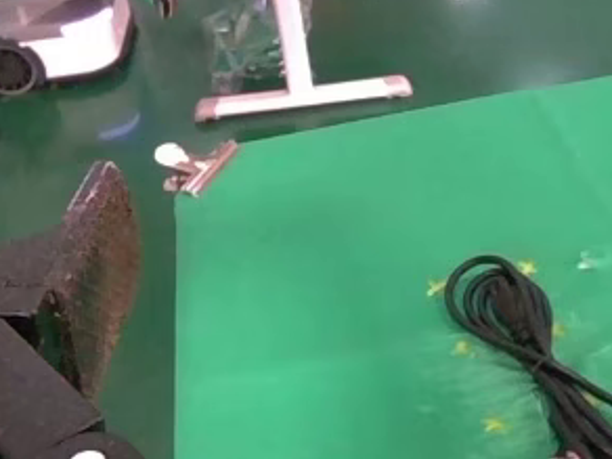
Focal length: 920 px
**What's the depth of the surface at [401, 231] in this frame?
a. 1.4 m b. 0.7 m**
b

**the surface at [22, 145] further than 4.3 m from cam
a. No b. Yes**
a

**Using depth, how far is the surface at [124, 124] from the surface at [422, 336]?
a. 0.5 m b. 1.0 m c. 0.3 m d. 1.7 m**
d

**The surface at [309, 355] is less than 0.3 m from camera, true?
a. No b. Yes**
a

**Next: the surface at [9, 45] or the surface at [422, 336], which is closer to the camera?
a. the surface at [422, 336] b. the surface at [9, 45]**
a

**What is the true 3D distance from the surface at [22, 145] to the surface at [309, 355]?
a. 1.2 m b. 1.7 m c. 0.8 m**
b

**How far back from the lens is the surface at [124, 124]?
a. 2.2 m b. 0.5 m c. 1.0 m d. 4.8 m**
a

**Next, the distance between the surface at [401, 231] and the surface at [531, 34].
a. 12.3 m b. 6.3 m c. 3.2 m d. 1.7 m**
d

